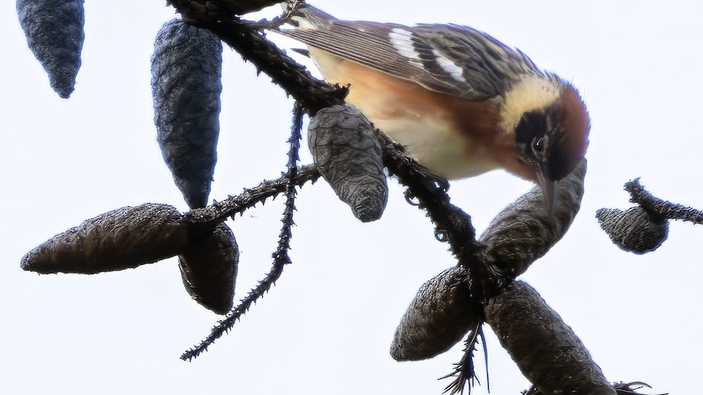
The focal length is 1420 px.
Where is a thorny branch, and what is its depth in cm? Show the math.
Pixel: (278, 253)
Edge pixels: (188, 360), (303, 112)
Apparent size = √((303 - 188)² + (360 - 112)²) = 273 px
True size ≈ 7.0 cm
Distance from the camera = focal length × true size / apparent size = 1420 × 7.0 / 273 = 36.4 cm
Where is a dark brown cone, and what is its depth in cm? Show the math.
Pixel: (187, 105)
Edge pixels: (179, 17), (192, 208)
Apparent size = √((192 - 179)² + (208 - 17)²) = 191 px
True size ≈ 4.6 cm
Distance from the camera = focal length × true size / apparent size = 1420 × 4.6 / 191 = 34.2 cm
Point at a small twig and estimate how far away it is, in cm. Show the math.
Pixel: (252, 196)
Edge pixels: (190, 221), (316, 170)
Apparent size = √((316 - 190)² + (221 - 170)²) = 136 px
True size ≈ 3.5 cm
Distance from the camera = focal length × true size / apparent size = 1420 × 3.5 / 136 = 36.5 cm
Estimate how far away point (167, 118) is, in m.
0.340
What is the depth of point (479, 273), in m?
0.393
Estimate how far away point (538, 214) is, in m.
0.422
